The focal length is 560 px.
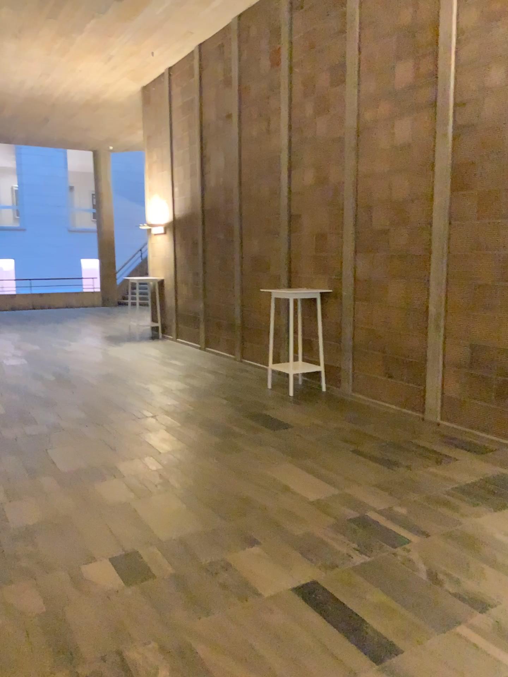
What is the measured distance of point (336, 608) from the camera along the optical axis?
248 centimetres

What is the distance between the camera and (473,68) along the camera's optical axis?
179 inches

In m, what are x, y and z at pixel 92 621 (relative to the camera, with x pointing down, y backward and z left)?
(1.23, -2.38, 0.68)

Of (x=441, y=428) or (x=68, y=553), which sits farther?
(x=441, y=428)

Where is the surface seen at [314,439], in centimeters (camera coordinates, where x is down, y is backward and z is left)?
(91, -472, -52)

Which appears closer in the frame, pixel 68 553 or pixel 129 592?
pixel 129 592

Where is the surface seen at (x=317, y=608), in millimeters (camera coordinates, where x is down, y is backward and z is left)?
(1227, -2484, -286)

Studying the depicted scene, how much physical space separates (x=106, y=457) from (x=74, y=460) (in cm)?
23

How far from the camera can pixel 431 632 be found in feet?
7.62

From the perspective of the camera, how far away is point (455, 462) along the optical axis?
4.19m

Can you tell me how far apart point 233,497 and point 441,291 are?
103 inches

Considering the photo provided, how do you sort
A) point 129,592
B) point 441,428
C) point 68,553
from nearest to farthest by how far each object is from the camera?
1. point 129,592
2. point 68,553
3. point 441,428

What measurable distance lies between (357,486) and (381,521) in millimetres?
492

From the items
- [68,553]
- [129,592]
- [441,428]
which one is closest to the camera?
[129,592]

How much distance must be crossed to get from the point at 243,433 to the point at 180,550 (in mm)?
1920

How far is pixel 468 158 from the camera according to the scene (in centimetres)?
461

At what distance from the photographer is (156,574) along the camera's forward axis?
8.98 feet

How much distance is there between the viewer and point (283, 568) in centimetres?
279

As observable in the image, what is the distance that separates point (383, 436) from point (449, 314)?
1.21 m

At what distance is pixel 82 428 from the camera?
4918 mm

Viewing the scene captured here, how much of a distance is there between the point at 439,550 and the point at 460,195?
297cm

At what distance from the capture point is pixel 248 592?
103 inches
